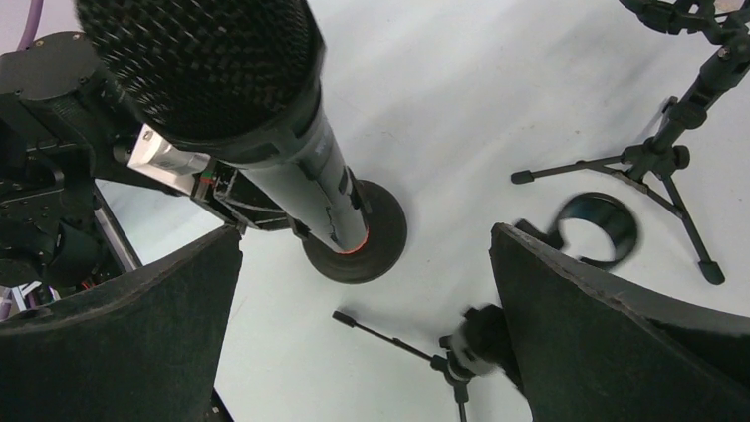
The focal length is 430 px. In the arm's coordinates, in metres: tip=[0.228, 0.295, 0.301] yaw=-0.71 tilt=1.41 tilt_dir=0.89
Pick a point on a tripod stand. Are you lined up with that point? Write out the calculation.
Tripod stand: pixel (674, 8)
Spot straight below the gripper: (419, 351)
Gap right in the picture ≈ 0.204 m
Gap up in the picture ≈ 0.197 m
Picture right, in the arm's axes = (cos(yaw), sin(yaw)) = (cos(-0.71), sin(-0.71)) = (0.758, -0.652)
Picture up, in the arm's axes = (-sin(yaw), cos(yaw)) = (0.652, 0.758)
Move = gap right × picture right + gap up × picture up = 0.204 × (0.758, -0.652) + 0.197 × (0.652, 0.758) = (0.283, 0.016) m
New position = tip + move = (0.228, 0.295) + (0.283, 0.016) = (0.511, 0.311) m
Length of the move = √(0.283² + 0.016²) = 0.283 m
Lined up (within 0.02 m)? 0.283 ≥ 0.02, so no
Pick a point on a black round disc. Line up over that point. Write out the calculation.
Black round disc: pixel (358, 267)
Spot straight below the gripper: (419, 351)
Gap right in the picture ≈ -0.056 m
Gap up in the picture ≈ 0.081 m
Picture right, in the arm's axes = (cos(yaw), sin(yaw)) = (cos(-0.71), sin(-0.71)) = (0.758, -0.652)
Picture up, in the arm's axes = (-sin(yaw), cos(yaw)) = (0.652, 0.758)
Move = gap right × picture right + gap up × picture up = -0.056 × (0.758, -0.652) + 0.081 × (0.652, 0.758) = (0.010, 0.098) m
New position = tip + move = (0.228, 0.295) + (0.010, 0.098) = (0.238, 0.393) m
Length of the move = √(0.010² + 0.098²) = 0.099 m
Lined up already (within 0.02 m)? 0.099 ≥ 0.02, so no
